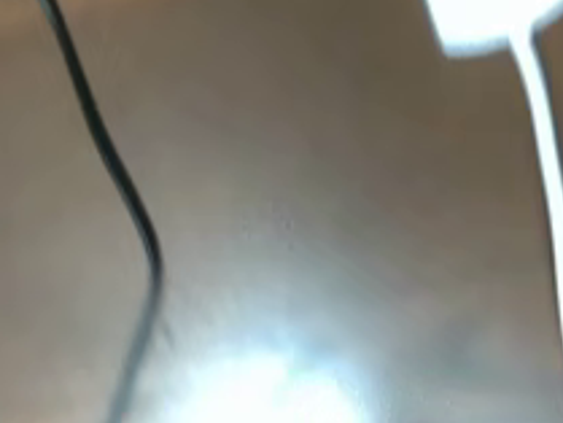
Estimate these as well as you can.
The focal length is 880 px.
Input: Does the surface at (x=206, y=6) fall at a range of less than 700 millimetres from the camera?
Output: yes
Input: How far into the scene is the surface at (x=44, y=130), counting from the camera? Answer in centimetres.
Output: 40.8 centimetres
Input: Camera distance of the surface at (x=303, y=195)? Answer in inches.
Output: 15.8 inches
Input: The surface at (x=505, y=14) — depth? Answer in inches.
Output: 13.9 inches
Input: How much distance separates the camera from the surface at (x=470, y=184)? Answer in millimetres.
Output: 394 millimetres
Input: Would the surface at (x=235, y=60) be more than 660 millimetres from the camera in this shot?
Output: no
